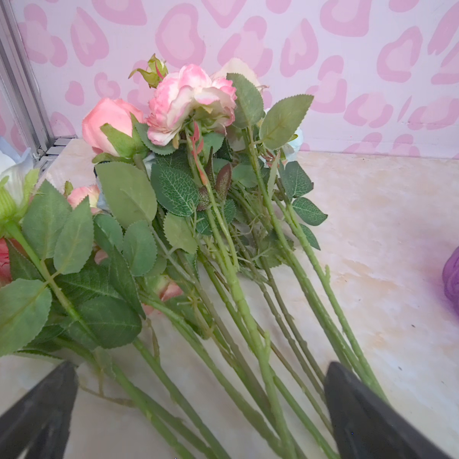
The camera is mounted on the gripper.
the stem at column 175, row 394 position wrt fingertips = left 15 mm, down 72 mm, forward 38 mm
